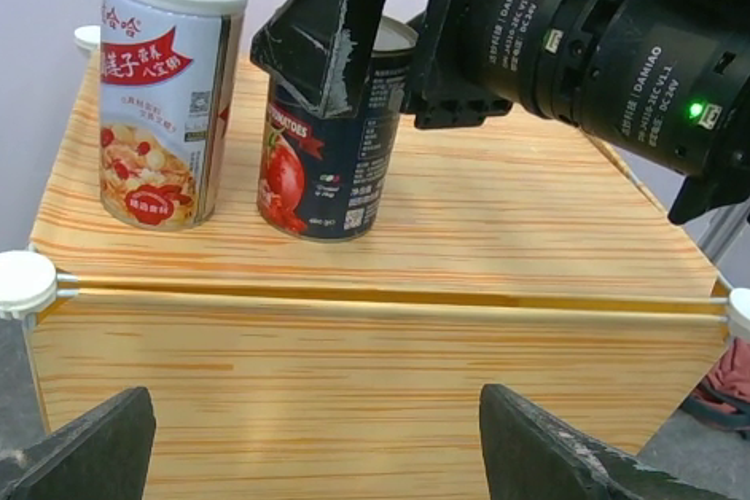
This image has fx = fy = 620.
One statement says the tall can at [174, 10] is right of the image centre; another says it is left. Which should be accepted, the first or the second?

the second

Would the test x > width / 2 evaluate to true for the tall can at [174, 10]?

no

